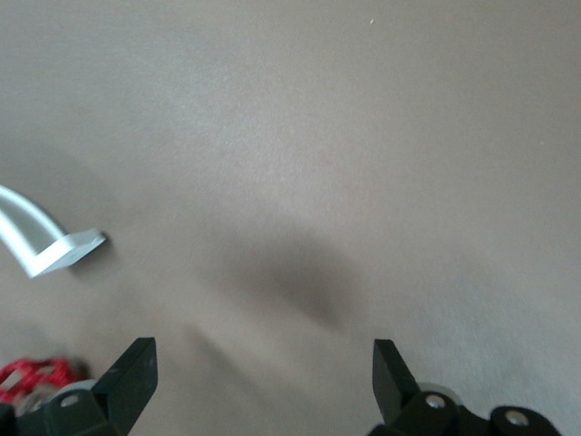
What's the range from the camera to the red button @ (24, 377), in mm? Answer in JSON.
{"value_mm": 161}
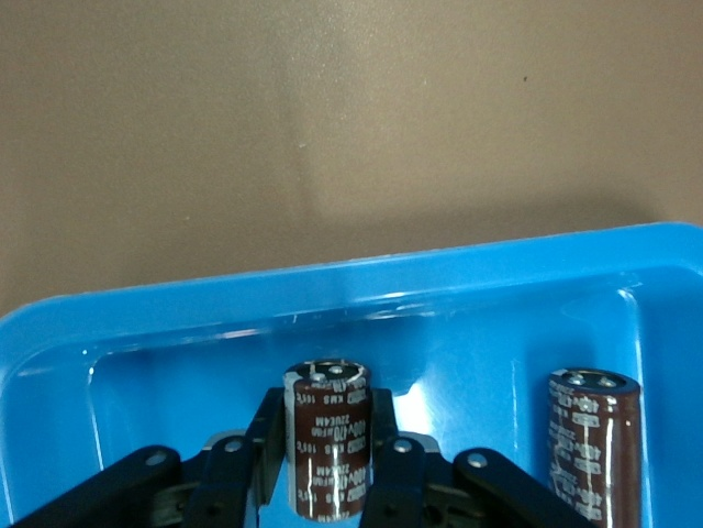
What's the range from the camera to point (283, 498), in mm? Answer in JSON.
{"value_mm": 163}
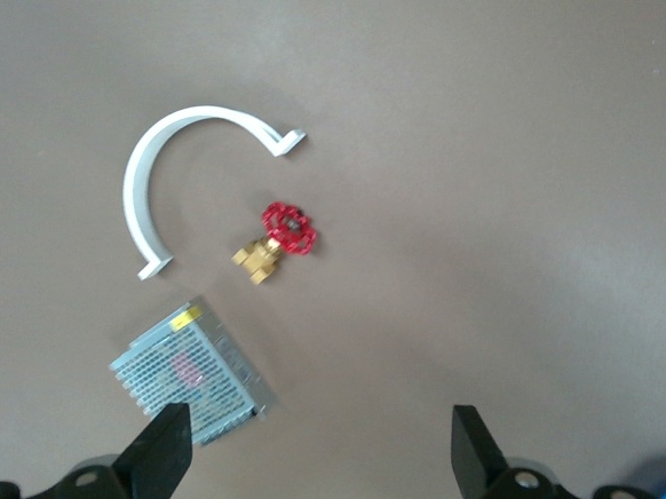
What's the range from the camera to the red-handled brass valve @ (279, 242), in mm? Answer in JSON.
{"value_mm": 364}
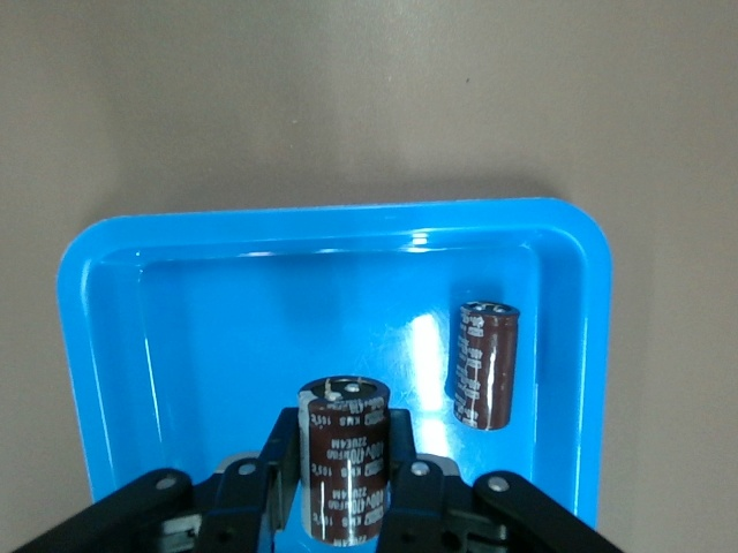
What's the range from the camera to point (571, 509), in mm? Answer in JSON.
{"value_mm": 237}
